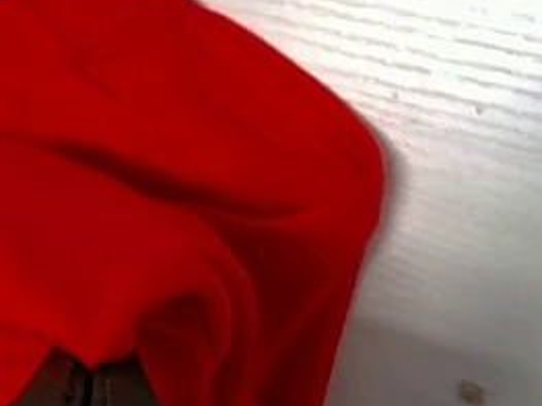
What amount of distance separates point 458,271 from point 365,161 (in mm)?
33

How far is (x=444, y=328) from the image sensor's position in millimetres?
195

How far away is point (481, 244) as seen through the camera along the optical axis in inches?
7.48

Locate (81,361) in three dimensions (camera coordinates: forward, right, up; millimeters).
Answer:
(119, -29, -24)

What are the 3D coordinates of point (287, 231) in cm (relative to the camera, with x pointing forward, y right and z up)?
(19.4, 0.3, -0.7)

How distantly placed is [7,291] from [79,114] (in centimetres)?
5.6

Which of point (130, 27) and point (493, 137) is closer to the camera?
point (493, 137)

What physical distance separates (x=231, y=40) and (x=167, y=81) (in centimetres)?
1.9

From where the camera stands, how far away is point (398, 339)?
19.9cm

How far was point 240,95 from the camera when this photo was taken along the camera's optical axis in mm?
201

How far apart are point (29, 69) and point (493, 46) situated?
120 mm

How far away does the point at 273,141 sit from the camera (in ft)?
0.651

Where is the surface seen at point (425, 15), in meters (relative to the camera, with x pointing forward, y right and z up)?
(0.189, 0.033, 0.041)

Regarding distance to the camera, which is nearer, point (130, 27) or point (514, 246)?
point (514, 246)

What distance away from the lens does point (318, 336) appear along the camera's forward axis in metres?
0.198

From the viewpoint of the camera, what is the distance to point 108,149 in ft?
0.696

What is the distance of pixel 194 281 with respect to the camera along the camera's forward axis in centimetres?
16.0

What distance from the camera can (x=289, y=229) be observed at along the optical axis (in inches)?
7.62

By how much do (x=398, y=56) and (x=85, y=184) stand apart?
7.9 cm
